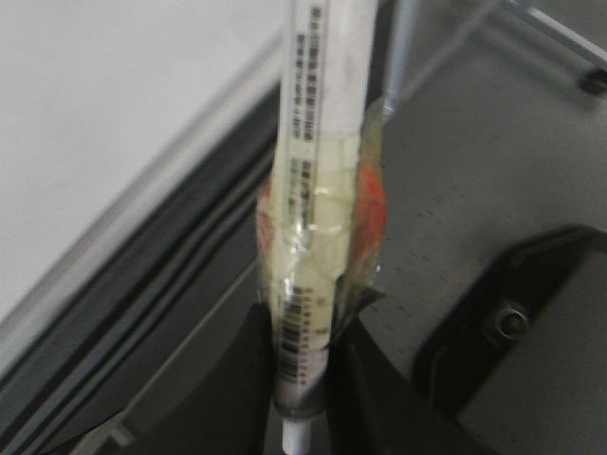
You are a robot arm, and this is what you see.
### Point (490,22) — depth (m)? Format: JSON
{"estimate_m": 1.080}

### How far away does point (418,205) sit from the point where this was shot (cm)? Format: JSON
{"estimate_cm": 101.7}

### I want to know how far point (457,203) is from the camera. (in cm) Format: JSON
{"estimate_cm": 100.7}

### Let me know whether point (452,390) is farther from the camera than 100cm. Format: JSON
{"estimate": false}

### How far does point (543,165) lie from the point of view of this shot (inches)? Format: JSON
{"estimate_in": 39.3}

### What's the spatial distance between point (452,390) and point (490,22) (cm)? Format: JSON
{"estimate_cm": 80.4}

